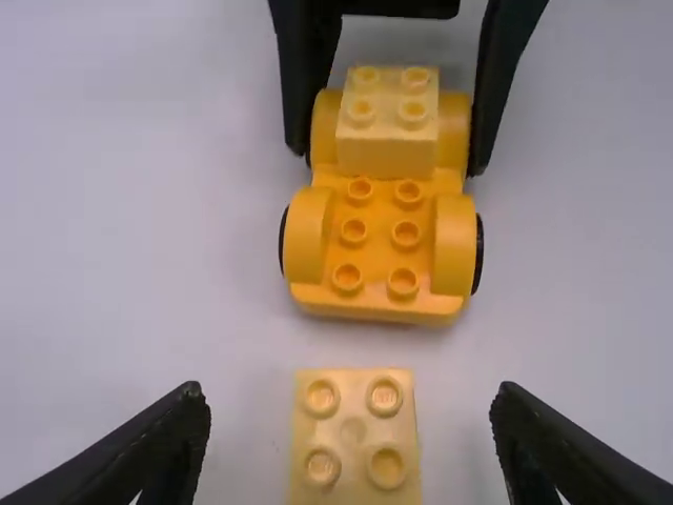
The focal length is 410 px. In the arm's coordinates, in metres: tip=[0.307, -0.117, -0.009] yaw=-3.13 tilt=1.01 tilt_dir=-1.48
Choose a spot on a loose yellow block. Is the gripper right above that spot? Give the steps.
Loose yellow block: at (353, 432)
Spot straight below the gripper: (353, 414)
Offset right in the image ≈ 0.000 m
Offset up in the image ≈ -0.005 m
Image right, in the arm's axes = (cos(yaw), sin(yaw)) = (cos(-3.13), sin(-3.13)) = (-1.000, -0.012)
Image up, in the arm's axes = (-sin(yaw), cos(yaw)) = (0.012, -1.000)
Move = offset right * image right + offset up * image up = 0.000 * (-1.000, -0.012) + (-0.005) * (0.012, -1.000) = (0.000, 0.005) m
Goal = tip + move = (0.307, -0.117) + (0.000, 0.005) = (0.307, -0.112) m
Length of the move = sqrt(0.000^2 + 0.005^2) = 0.005 m
Lined up (within 0.02 m)? 0.005 < 0.02, so yes
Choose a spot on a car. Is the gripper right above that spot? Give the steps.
Car: at (379, 301)
Spot straight below the gripper: (353, 414)
Offset right in the image ≈ 0.008 m
Offset up in the image ≈ 0.031 m
Image right, in the arm's axes = (cos(yaw), sin(yaw)) = (cos(-3.13), sin(-3.13)) = (-1.000, -0.012)
Image up, in the arm's axes = (-sin(yaw), cos(yaw)) = (0.012, -1.000)
Move = offset right * image right + offset up * image up = 0.008 * (-1.000, -0.012) + 0.031 * (0.012, -1.000) = (-0.008, -0.031) m
Goal = tip + move = (0.307, -0.117) + (-0.008, -0.031) = (0.299, -0.148) m
Length of the move = sqrt((-0.008)^2 + (-0.031)^2) = 0.032 m
Lined up (within 0.02 m)? 0.032 >= 0.02, so no
